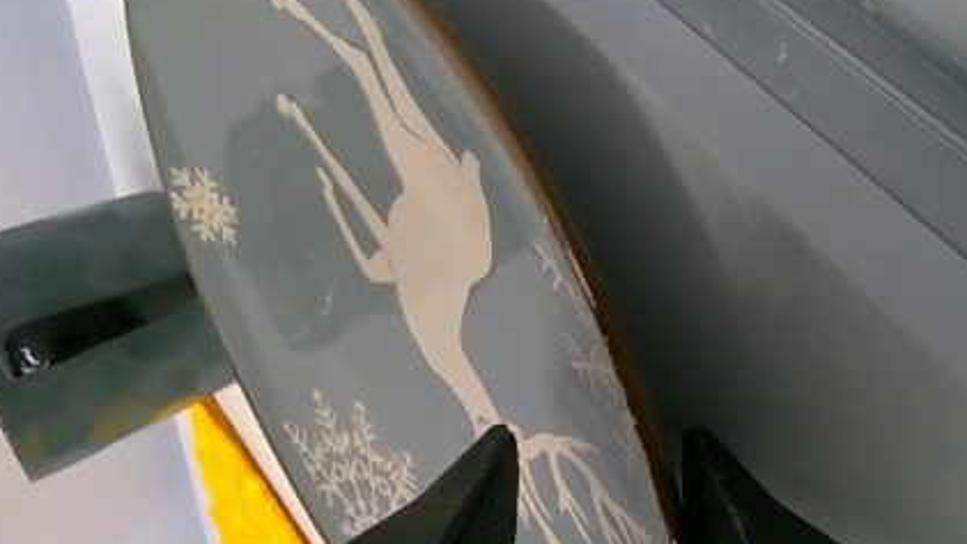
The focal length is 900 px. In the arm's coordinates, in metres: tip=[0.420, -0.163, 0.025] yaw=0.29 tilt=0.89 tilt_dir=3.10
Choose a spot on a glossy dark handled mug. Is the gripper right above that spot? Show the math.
Glossy dark handled mug: at (74, 315)
Spot straight below the gripper: (601, 418)
Offset right in the image ≈ -0.201 m
Offset up in the image ≈ -0.065 m (measured parallel to the ground, though from here the point appears above the landing spot)
Image right, in the arm's axes = (cos(yaw), sin(yaw)) = (cos(0.29), sin(0.29)) = (0.958, 0.286)
Image up, in the arm's axes = (-sin(yaw), cos(yaw)) = (-0.286, 0.958)
Move = offset right * image right + offset up * image up = -0.201 * (0.958, 0.286) + (-0.065) * (-0.286, 0.958) = (-0.174, -0.120) m
New position = tip + move = (0.420, -0.163) + (-0.174, -0.120) = (0.246, -0.283) m
Length of the move = sqrt((-0.174)^2 + (-0.120)^2) = 0.211 m
Lined up (within 0.02 m)? 0.211 >= 0.02, so no
